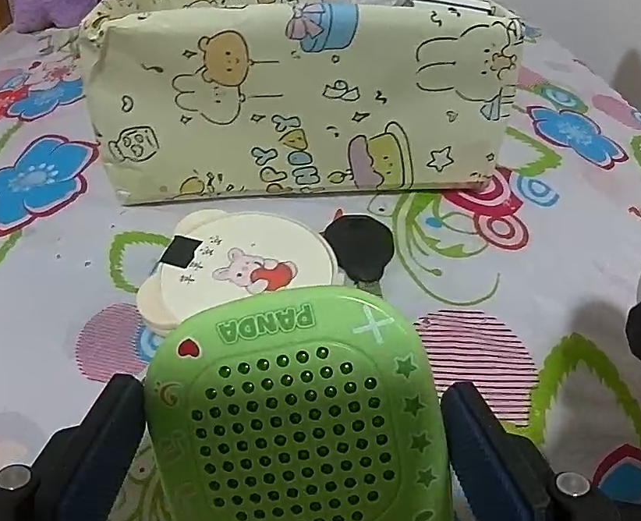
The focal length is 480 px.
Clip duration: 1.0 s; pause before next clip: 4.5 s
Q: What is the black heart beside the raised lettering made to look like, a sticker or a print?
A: The heart beside the lettering is red, not black.
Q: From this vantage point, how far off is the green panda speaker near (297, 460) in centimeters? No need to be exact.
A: 10 cm
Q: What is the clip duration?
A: The clip duration is 1.0 s.
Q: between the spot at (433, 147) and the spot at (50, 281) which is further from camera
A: the spot at (433, 147)
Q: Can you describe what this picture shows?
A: Two dark gripper fingers are on either side of a green object marked PANDA, with a round cartoon-decorated item and a pale yellow patterned container behind it on a floral cloth.
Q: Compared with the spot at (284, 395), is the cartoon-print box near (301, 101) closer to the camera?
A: no
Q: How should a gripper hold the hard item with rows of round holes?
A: Firmly by its two sides.
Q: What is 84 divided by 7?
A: 84 divided by 7 is 12.
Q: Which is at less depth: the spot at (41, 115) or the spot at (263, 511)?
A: the spot at (263, 511)
